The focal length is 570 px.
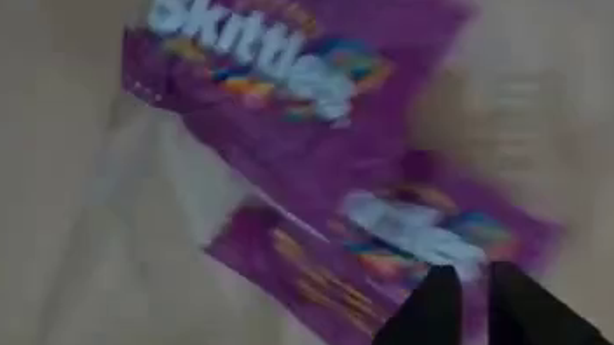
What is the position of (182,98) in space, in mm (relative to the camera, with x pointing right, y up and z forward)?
(-31, 19, 154)

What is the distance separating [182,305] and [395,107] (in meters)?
0.10

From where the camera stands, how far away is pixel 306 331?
7.31 inches

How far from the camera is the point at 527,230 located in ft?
0.49

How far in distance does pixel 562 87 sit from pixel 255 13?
3.45 inches

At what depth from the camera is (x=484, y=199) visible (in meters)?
0.15

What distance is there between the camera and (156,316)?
0.627ft

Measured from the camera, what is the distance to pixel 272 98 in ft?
0.49

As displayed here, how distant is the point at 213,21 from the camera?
14.7cm

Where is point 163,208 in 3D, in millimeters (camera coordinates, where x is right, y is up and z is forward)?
(-42, -11, 181)

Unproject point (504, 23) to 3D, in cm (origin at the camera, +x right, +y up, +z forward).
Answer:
(5.5, 4.2, 15.4)

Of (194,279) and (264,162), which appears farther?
(194,279)

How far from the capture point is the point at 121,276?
18.9cm

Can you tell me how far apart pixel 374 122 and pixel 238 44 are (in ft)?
0.13

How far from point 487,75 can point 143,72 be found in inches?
3.61

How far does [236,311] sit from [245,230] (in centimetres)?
2.9

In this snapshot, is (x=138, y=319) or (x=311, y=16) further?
(x=138, y=319)

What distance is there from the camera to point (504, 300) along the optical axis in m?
0.08

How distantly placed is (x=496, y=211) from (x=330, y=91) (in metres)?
0.06

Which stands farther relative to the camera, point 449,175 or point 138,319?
point 138,319

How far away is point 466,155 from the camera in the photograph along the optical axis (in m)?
0.16
